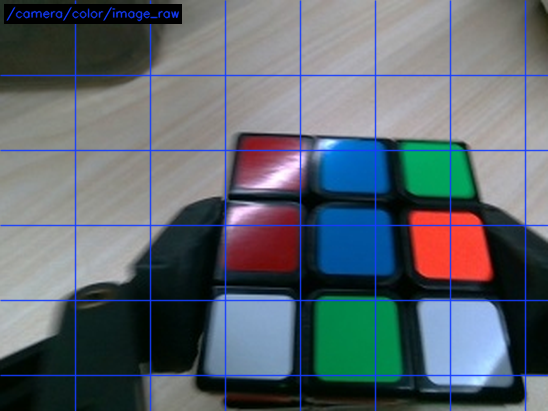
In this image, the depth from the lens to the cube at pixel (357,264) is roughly seventy-four millimetres.
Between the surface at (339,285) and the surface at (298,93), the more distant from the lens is the surface at (298,93).
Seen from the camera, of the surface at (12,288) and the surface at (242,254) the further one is the surface at (12,288).
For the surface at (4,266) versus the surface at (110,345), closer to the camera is the surface at (110,345).
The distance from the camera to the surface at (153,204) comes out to one hundred forty-nine millimetres.
